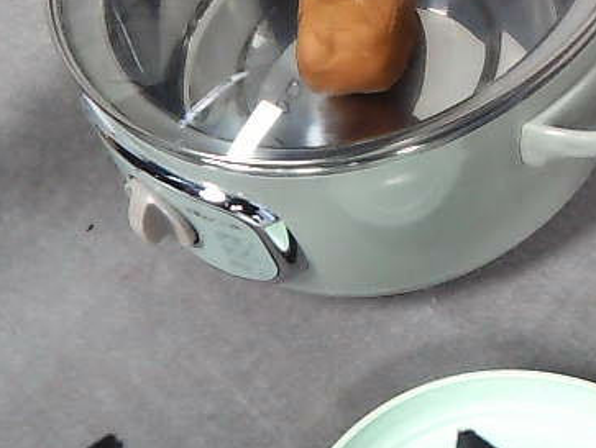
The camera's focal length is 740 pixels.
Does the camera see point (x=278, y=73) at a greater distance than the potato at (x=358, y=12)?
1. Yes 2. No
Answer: 1.
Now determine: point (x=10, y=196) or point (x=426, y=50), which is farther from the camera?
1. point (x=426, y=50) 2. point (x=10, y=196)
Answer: 2.
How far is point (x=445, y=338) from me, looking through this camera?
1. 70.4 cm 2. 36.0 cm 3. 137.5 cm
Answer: 2.
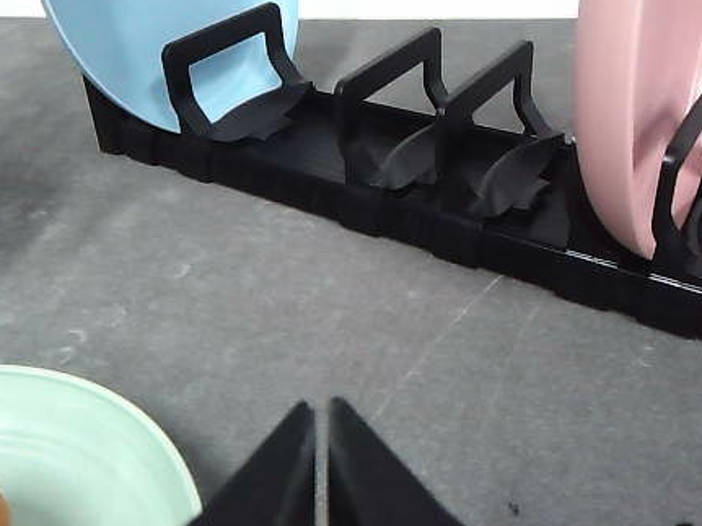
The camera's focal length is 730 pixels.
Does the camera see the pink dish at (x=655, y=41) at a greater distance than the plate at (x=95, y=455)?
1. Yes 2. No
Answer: 1.
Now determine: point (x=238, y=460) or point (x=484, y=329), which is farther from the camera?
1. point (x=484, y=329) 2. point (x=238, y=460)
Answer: 1.
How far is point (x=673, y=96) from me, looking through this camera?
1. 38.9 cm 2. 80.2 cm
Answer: 1.
